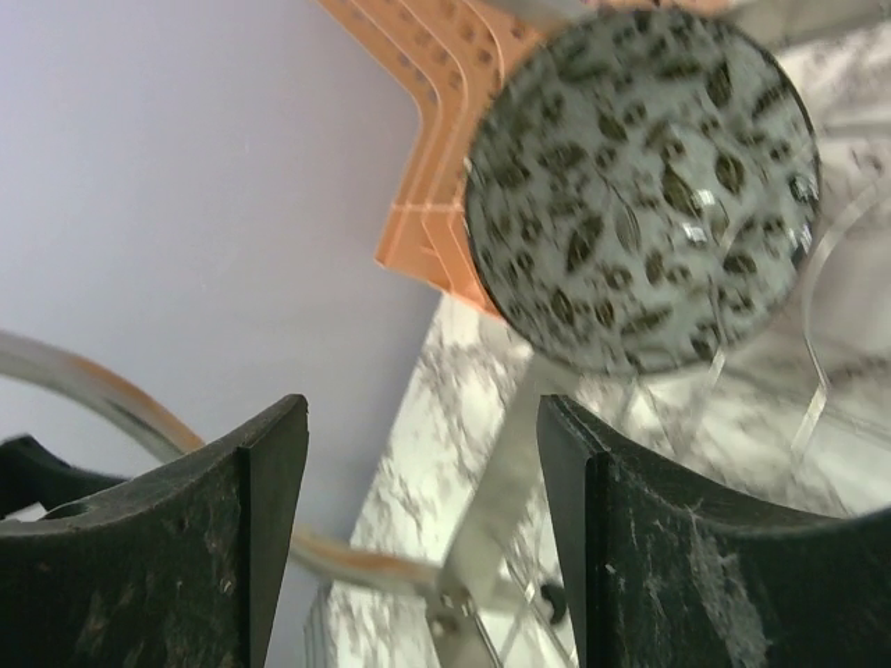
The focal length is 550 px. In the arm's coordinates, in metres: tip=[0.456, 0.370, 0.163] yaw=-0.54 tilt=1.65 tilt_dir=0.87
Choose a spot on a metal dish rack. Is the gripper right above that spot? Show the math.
Metal dish rack: at (471, 587)
Going straight down, the gripper lands at: (785, 529)
Offset right in the picture ≈ -0.127 m
Offset up in the picture ≈ 0.022 m (measured parallel to the ground, though from here the point appears below the landing spot)
Picture right, in the arm's axes = (cos(yaw), sin(yaw)) = (cos(-0.54), sin(-0.54)) = (0.858, -0.514)
Picture up, in the arm's axes = (-sin(yaw), cos(yaw)) = (0.514, 0.858)
Move = offset right * picture right + offset up * picture up = -0.127 * (0.858, -0.514) + 0.022 * (0.514, 0.858) = (-0.098, 0.084) m
New position = tip + move = (0.456, 0.370) + (-0.098, 0.084) = (0.358, 0.454) m
Length of the move = sqrt((-0.098)^2 + 0.084^2) = 0.129 m
Lined up (within 0.02 m)? 0.129 >= 0.02, so no
